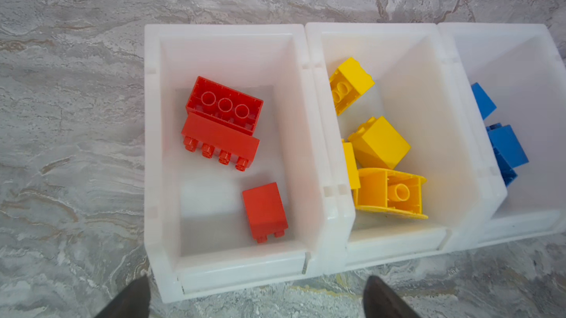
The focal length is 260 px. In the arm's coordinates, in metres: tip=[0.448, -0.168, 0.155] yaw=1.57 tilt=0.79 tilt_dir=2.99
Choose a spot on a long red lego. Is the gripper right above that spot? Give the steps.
Long red lego: pixel (206, 131)
Going straight down, the gripper lands at: (232, 263)
Error right in the image: about -0.023 m
Error up in the image: about 0.095 m
Image right, in the arm's axes = (cos(yaw), sin(yaw)) = (cos(1.57), sin(1.57)) = (0.001, 1.000)
Image up, in the arm's axes = (-sin(yaw), cos(yaw)) = (-1.000, 0.001)
Move = error right * image right + error up * image up = -0.023 * (0.001, 1.000) + 0.095 * (-1.000, 0.001) = (-0.095, -0.023) m
New position = tip + move = (0.448, -0.168) + (-0.095, -0.023) = (0.353, -0.191) m
Distance to move = sqrt((-0.095)^2 + (-0.023)^2) = 0.098 m
Lined up (within 0.02 m)? 0.098 >= 0.02, so no
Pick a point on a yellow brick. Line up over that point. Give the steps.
Yellow brick: pixel (380, 146)
Going straight down, the gripper lands at: (232, 263)
Error right in the image: about 0.132 m
Error up in the image: about 0.088 m
Image right, in the arm's axes = (cos(yaw), sin(yaw)) = (cos(1.57), sin(1.57)) = (0.001, 1.000)
Image up, in the arm's axes = (-sin(yaw), cos(yaw)) = (-1.000, 0.001)
Move = error right * image right + error up * image up = 0.132 * (0.001, 1.000) + 0.088 * (-1.000, 0.001) = (-0.088, 0.132) m
New position = tip + move = (0.448, -0.168) + (-0.088, 0.132) = (0.360, -0.036) m
Distance to move = sqrt((-0.088)^2 + 0.132^2) = 0.159 m
Lined up already (within 0.02 m)? 0.159 >= 0.02, so no
